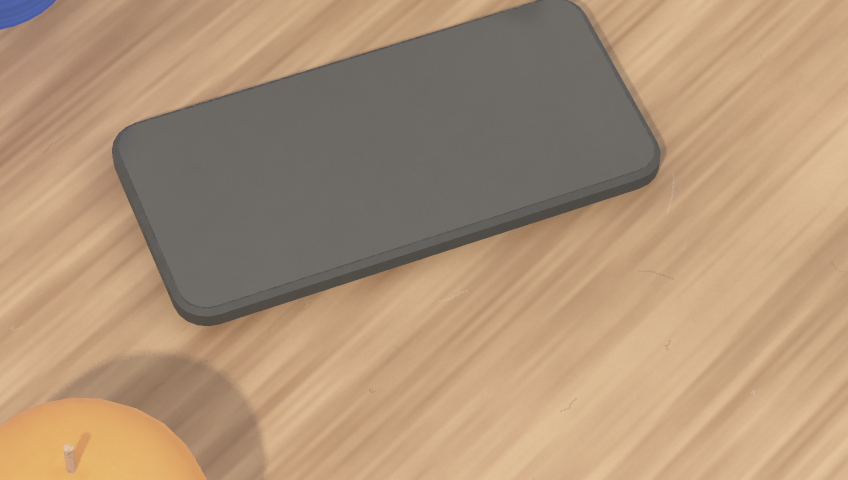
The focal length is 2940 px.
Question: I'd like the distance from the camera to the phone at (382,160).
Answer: about 0.863 meters

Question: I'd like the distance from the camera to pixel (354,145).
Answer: about 0.866 meters

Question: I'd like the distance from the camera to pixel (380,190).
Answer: about 0.857 meters

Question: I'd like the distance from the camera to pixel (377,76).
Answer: about 0.881 meters

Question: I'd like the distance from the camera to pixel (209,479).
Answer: about 0.809 meters

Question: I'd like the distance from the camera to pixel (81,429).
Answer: about 0.743 meters

